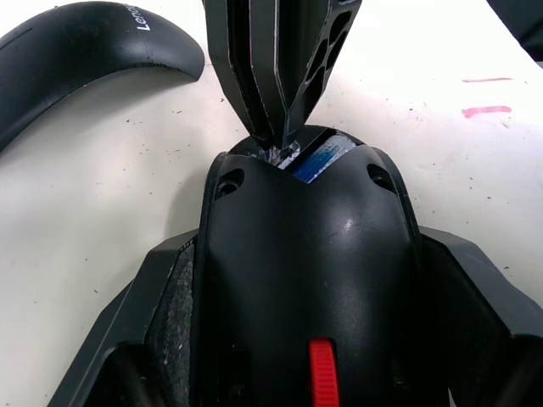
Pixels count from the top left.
Measured from the camera, is point 335,186 farther than point 204,139? (Y/N) -> N
Does point 34,306 sit beyond the 0.06m mark from the camera? (Y/N) -> Y
Distance from point 34,306 to point 86,275, in meters? -> The 3D distance between point 86,275 and point 34,306 comes to 0.016m.
Find the depth of point 7,341. In meters, please. -> Point 7,341 lies at roughly 0.092m from the camera.
Do you think point 359,256 or point 86,275 is closer to the camera? -> Weighing point 359,256 against point 86,275 for camera distance, the nearer is point 359,256.
Tell me the distance from the camera to point 480,291. In meters, please. -> The distance between the camera and point 480,291 comes out to 0.060m.
What is the Euclidean distance between point 204,139 and point 7,341, in meters? -> Measured in 3D, the distance from point 204,139 to point 7,341 is 0.090m.
